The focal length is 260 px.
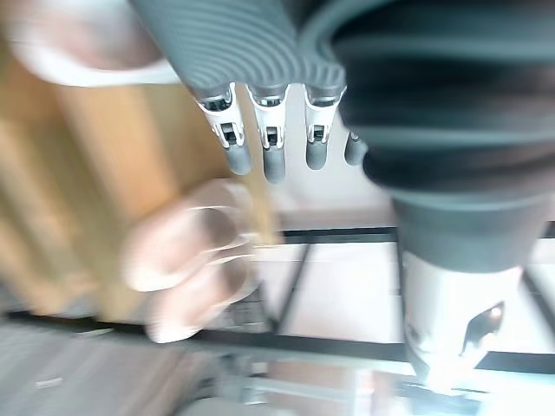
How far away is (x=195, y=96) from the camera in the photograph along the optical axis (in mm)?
100

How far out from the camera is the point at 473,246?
61mm

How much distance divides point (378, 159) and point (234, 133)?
0.108 meters

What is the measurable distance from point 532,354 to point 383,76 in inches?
14.98

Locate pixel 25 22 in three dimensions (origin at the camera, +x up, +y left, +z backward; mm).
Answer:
(133, 181, -172)

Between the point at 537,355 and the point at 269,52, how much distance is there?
0.396 meters

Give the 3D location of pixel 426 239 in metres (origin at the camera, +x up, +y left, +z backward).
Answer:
(-0.006, -0.035, -0.066)

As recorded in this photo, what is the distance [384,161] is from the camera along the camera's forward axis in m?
0.062

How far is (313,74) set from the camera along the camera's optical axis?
74 mm

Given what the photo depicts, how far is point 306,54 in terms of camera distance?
0.066 metres

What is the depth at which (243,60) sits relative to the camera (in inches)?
2.81

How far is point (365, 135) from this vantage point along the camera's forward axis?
6.0 centimetres

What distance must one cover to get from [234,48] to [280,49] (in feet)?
0.040

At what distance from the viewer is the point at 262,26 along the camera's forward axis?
0.200ft

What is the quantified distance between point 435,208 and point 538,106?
0.95 inches

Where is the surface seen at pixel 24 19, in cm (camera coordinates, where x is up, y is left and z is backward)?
(13.4, 18.1, -17.0)

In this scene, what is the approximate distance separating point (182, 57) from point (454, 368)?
0.144m

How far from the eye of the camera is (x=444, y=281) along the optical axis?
71 mm
